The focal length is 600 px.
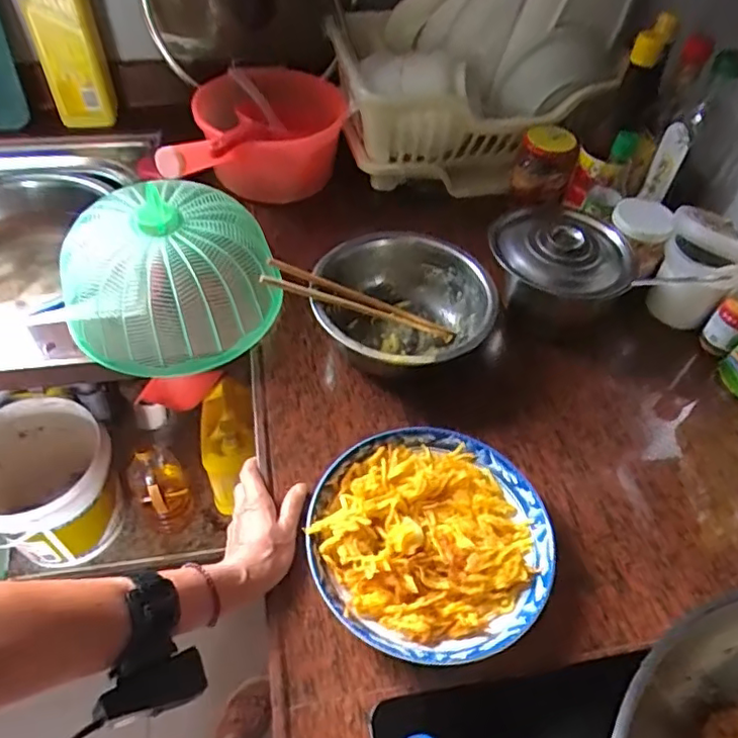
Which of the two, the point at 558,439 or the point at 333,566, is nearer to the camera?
the point at 333,566

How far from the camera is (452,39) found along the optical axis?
855mm

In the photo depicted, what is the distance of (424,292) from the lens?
2.409ft

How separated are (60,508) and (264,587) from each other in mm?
753

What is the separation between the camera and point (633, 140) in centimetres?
72.0

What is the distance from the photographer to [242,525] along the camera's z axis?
20.97 inches

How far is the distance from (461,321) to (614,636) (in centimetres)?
36.2

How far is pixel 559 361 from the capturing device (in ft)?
2.337

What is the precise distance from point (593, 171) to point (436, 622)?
23.12 inches

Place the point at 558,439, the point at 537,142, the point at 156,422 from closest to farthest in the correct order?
the point at 558,439
the point at 537,142
the point at 156,422

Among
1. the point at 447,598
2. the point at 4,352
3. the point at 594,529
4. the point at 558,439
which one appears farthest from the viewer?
the point at 4,352

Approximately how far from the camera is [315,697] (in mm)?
469

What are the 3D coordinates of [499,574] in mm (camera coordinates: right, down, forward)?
(110, 174, 503)

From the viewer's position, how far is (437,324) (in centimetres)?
71.6

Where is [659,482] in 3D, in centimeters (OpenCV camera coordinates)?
(29.7, 11.6, 61.0)

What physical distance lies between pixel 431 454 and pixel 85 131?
827 mm

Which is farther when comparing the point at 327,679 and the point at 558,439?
the point at 558,439

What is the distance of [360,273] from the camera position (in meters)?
0.733

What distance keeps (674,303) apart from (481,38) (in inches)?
17.52

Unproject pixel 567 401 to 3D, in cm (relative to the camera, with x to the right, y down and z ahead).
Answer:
(22.3, 3.7, 66.9)

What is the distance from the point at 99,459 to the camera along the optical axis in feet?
3.806

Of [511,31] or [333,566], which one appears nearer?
[333,566]

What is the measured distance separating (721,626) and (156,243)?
1.972 feet
